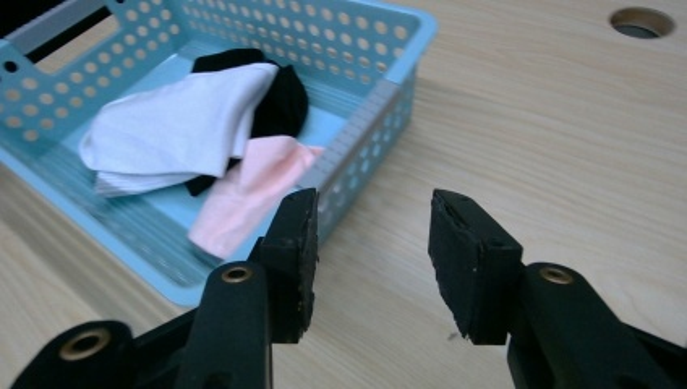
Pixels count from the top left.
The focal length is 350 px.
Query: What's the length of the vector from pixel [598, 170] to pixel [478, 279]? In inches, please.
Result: Close to 8.8 inches.
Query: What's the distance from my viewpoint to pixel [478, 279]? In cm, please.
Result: Somewhere near 7.1 centimetres.
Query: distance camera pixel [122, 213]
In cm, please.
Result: About 26.3 centimetres.
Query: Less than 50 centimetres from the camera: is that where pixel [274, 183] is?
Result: yes
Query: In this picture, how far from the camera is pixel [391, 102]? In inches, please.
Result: The camera is 7.3 inches from pixel [391, 102].
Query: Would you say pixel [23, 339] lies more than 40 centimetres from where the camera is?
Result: no
